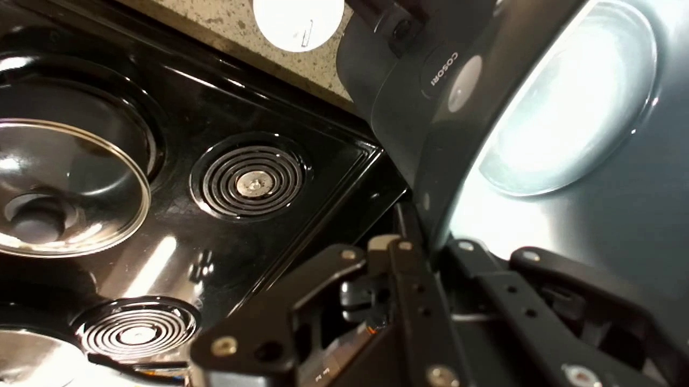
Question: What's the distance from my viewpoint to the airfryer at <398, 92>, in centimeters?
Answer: 42.0 centimeters

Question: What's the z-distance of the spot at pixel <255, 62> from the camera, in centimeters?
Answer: 54.1 centimeters

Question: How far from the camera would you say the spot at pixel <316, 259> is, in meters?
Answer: 0.119 meters

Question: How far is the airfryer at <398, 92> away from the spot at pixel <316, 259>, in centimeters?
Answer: 33.4 centimeters

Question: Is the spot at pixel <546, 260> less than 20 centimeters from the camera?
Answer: yes

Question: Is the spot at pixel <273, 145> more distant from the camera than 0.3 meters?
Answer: yes

